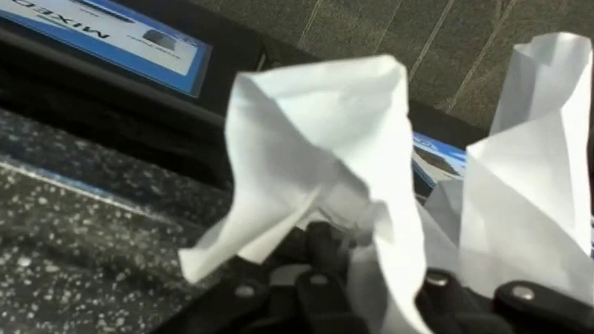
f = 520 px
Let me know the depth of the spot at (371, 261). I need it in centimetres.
About 13.1 cm.

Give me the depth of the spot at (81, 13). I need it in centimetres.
About 41.5 cm.

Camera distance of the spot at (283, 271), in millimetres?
About 156 mm.

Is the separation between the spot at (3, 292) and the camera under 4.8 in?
No.

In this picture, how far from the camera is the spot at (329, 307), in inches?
About 4.5 in.

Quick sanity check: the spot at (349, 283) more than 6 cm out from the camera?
Yes.

